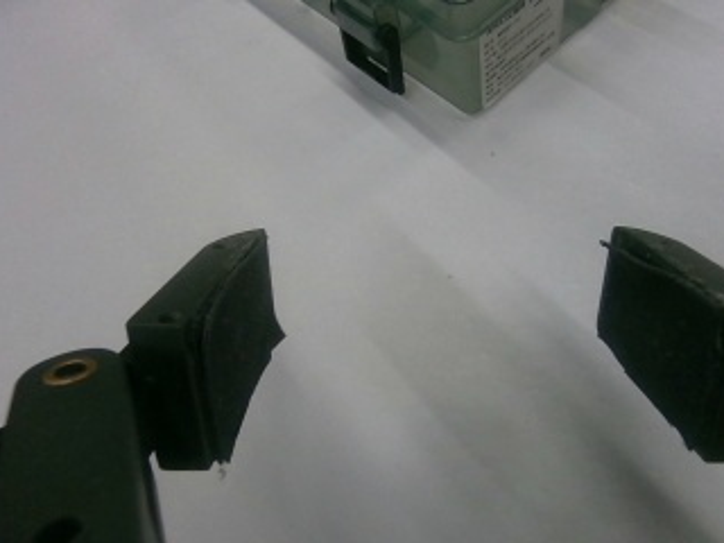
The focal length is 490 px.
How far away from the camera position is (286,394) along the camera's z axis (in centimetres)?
12.8

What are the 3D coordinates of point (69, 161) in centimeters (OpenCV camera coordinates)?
(-11.2, -4.2, 19.7)

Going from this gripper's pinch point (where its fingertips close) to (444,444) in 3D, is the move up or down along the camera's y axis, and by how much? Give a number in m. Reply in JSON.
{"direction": "down", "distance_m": 0.031}

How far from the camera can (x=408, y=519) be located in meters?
0.11

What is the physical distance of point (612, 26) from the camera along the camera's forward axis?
0.518 ft

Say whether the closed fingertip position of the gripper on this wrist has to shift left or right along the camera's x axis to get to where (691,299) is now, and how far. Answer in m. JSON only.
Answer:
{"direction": "right", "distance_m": 0.033}

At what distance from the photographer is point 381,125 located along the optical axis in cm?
16.3

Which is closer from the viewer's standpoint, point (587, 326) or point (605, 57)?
point (587, 326)

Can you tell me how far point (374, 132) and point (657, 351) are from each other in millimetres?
112

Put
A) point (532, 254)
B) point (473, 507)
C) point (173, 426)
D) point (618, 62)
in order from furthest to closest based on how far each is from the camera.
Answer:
point (618, 62) > point (532, 254) > point (473, 507) > point (173, 426)

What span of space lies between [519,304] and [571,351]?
0.02 metres

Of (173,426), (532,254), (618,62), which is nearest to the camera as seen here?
(173,426)

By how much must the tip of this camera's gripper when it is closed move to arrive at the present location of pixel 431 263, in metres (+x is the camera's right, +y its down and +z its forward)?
(0.001, -0.011, 0.024)

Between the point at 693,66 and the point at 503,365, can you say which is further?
the point at 693,66

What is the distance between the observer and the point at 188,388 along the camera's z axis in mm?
72

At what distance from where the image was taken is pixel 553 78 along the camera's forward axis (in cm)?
15.5

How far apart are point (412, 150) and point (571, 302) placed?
68mm

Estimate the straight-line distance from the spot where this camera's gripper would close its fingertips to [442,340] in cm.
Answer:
1.5

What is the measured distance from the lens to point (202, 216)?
165 mm

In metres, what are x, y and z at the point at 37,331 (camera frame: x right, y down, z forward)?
(-0.102, 0.019, 0.162)

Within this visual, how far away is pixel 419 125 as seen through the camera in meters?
0.16

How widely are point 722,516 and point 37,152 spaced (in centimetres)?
25.1

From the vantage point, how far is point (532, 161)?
143mm

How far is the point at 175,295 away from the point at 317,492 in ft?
0.21

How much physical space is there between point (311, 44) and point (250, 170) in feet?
0.20

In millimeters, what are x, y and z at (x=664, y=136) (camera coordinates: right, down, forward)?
(88, -39, 136)

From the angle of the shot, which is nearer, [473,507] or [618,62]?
[473,507]
